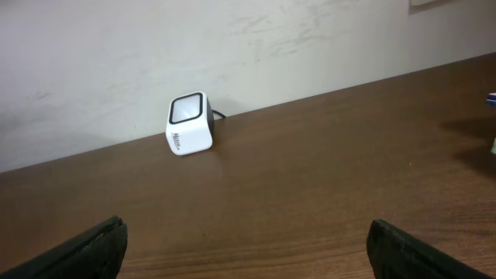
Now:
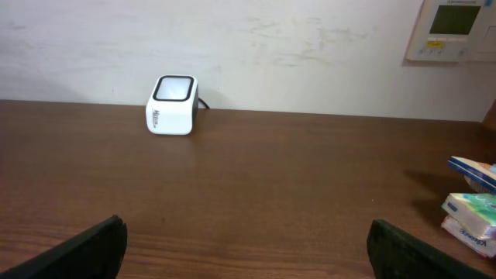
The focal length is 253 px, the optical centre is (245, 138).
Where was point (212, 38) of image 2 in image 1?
[209, 50]
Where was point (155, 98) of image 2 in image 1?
[171, 122]
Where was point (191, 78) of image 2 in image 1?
[200, 94]
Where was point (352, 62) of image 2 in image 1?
[353, 29]
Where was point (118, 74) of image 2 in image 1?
[135, 110]
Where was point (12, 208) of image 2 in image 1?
hidden
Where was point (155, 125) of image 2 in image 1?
[178, 148]
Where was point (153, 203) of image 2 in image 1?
[191, 221]
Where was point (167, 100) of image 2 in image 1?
[183, 121]
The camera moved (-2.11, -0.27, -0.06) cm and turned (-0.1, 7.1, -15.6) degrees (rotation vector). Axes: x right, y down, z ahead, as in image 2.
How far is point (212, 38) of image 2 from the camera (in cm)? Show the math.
In image 1: (209, 50)
Lens distortion: small
Corrected for the turn = (209, 50) rotated by (0.1, -7.1, 15.6) degrees = (203, 37)
Parallax in x = 203 − 212 = -9 px, too small to triangulate
Depth by eye ≈ 55.9 cm
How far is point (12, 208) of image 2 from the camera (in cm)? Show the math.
In image 1: hidden, so can't triangulate
Depth by eye ≈ 32.6 cm
